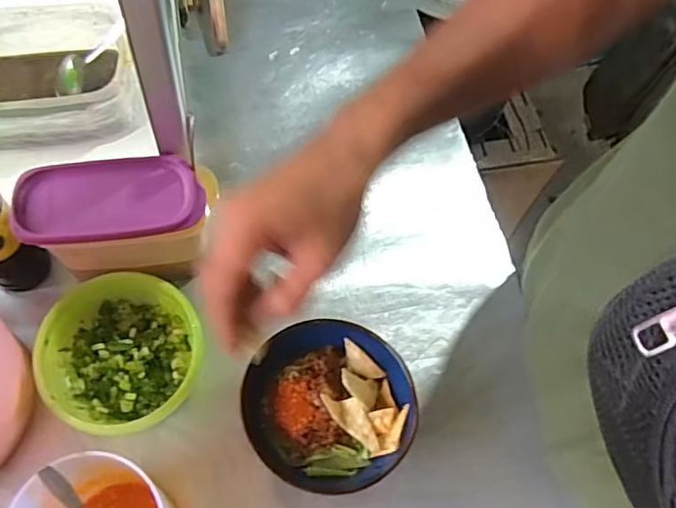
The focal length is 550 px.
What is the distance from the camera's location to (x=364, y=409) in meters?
0.49

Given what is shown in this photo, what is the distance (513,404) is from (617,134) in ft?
4.84

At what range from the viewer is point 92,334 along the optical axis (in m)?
0.54

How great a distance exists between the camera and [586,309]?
354 millimetres

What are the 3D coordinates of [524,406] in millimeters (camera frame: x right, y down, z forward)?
(183, 154, 576)

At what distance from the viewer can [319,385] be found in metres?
0.50

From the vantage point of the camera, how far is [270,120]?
2.383 ft

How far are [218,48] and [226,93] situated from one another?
0.07 metres

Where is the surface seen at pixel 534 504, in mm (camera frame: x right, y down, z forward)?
(179, 234, 529)

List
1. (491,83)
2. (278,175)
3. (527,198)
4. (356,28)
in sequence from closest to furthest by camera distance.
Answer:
(278,175) → (491,83) → (356,28) → (527,198)

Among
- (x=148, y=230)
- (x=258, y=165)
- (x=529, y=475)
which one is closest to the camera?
(x=148, y=230)

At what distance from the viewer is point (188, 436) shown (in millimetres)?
519

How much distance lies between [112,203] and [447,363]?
1.231ft

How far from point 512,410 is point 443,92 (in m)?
0.35

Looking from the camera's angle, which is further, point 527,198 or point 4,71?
point 527,198

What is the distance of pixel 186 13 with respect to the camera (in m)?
0.80

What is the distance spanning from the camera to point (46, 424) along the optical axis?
519 millimetres

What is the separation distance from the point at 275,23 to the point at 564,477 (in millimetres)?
662

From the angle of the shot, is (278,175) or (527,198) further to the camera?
(527,198)

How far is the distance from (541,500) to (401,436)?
0.16 metres

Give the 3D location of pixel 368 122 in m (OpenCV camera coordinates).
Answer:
(0.017, -0.079, 0.350)

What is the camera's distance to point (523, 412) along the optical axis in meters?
0.57

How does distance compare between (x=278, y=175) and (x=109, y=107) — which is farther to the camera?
(x=109, y=107)
